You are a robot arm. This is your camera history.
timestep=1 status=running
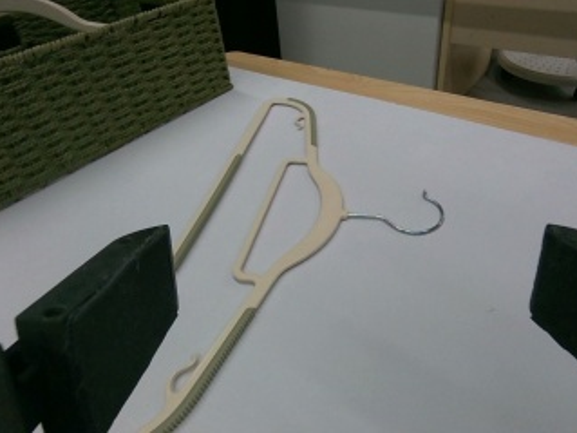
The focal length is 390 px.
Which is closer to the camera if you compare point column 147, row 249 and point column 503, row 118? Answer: Point column 147, row 249
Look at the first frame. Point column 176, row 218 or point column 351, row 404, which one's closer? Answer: Point column 351, row 404
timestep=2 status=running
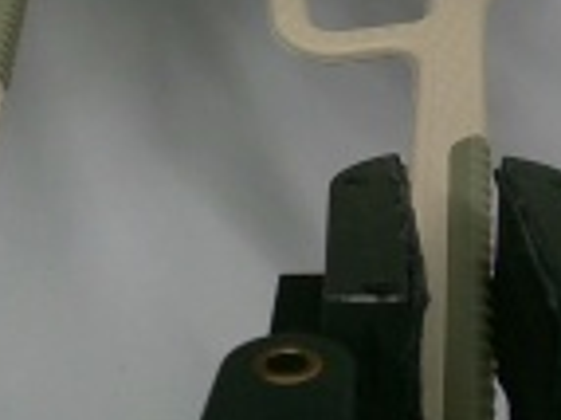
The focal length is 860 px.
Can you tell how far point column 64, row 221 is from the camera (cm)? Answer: About 19.4 centimeters
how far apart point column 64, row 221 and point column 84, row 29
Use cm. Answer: About 5.5 centimeters
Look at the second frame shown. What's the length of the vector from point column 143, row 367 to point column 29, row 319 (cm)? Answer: About 2.6 centimeters
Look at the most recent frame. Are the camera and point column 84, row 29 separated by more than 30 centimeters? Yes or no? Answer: No
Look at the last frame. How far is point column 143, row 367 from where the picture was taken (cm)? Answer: About 17.8 centimeters
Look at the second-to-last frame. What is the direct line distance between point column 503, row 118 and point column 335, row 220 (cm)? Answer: About 27.1 centimeters
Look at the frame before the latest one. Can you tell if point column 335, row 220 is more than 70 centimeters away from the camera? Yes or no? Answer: No
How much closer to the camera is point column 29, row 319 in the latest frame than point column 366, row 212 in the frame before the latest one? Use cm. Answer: 13.8 centimeters
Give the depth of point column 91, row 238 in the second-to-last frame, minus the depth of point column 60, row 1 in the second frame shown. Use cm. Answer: 12.3 centimeters
